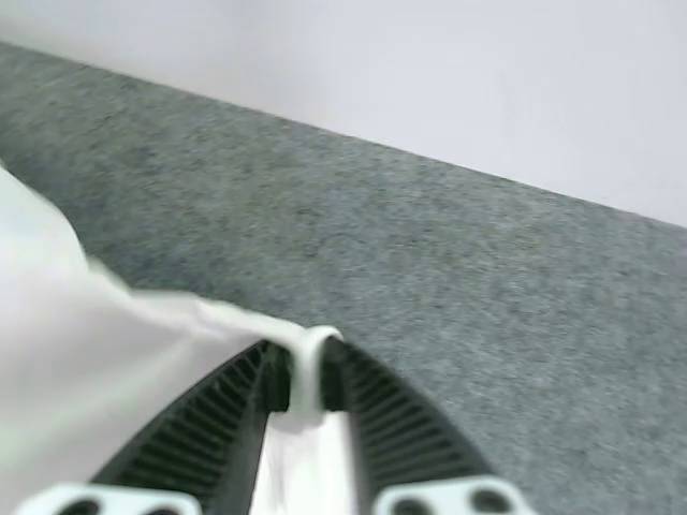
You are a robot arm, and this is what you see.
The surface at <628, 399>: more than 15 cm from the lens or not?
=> yep
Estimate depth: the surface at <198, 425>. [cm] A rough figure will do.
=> 9 cm
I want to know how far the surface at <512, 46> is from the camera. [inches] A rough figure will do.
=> 11 in
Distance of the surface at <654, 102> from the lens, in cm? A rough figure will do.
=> 28 cm
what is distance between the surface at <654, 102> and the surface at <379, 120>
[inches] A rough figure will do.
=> 7 in
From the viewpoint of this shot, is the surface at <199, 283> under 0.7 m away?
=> yep
